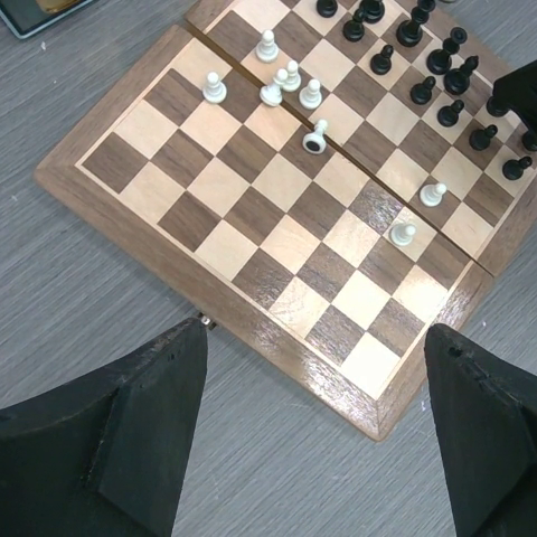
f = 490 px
Input: how far left or right do the fingers have to go to be in line with the white pawn at (267, 50)
Answer in cm.
Output: Left by 3.5 centimeters
Input: how far left or right do the fingers have to go to be in line with the little cream-white pawn at (215, 88)
Answer in cm.
Output: Left by 6.8 centimeters
Input: how far left or right do the fingers have to go to be in line with the board at (254, 220)
Answer in cm.
Output: Left by 4.3 centimeters
Input: After a 9 centimeters push forward along its pointing axis, is the end effector still shy of the board at (254, 220)? Answer yes or no.
Output: Yes
